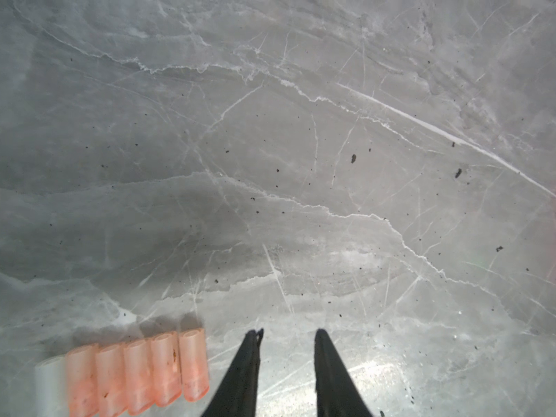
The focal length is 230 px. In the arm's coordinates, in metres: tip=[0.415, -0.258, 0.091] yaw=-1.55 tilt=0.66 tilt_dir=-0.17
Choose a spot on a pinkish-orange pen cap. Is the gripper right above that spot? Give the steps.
Pinkish-orange pen cap: at (191, 339)
Where the gripper would land: (270, 306)
Error right in the image ≈ -0.050 m
Error up in the image ≈ -0.016 m
Image right, in the arm's axes = (cos(yaw), sin(yaw)) = (cos(-1.55), sin(-1.55)) = (0.021, -1.000)
Image up, in the arm's axes = (-sin(yaw), cos(yaw)) = (1.000, 0.021)
Move = error right × image right + error up × image up = -0.050 × (0.021, -1.000) + (-0.016) × (1.000, 0.021) = (-0.017, 0.050) m
Goal = tip + move = (0.415, -0.258) + (-0.017, 0.050) = (0.398, -0.208) m
Distance to move = √((-0.017)² + 0.050²) = 0.053 m
Lined up (within 0.02 m)? 0.053 ≥ 0.02, so no
